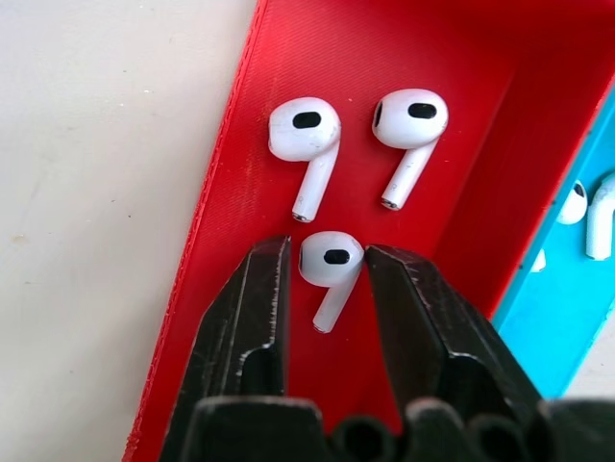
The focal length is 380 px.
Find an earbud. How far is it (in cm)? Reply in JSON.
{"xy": [410, 117], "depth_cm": 9.1}
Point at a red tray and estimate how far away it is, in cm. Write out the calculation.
Pixel: (522, 69)
Edges: (205, 182), (513, 274)
Size in the image = √((513 - 205)² + (274 - 182)²) = 321 px
Physical size ≈ 7.9 cm
Distance from the camera = focal length · physical size / size in the image = 380 · 7.9 / 321 = 9.4 cm
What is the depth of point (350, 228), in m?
0.11
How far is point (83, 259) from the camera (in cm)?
10.1
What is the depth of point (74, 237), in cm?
10.0
